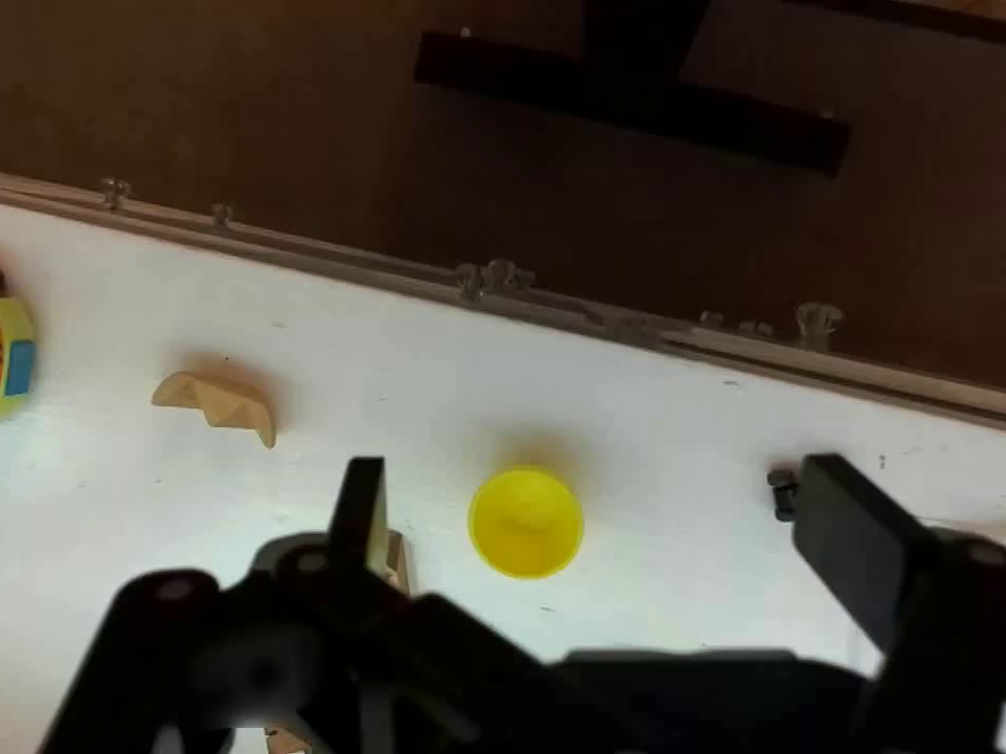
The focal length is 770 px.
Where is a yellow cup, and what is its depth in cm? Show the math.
Location: (523, 509)
Edge pixels: (484, 483), (566, 564)
Size in the image = √((566 − 484)² + (564 − 483)²) = 115 px
Physical size ≈ 5.9 cm
Distance = focal length × physical size ÷ size in the image = 770 × 5.9 ÷ 115 = 39.5 cm
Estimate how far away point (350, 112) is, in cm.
112.5
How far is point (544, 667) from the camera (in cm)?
8.8
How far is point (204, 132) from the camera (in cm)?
117.4
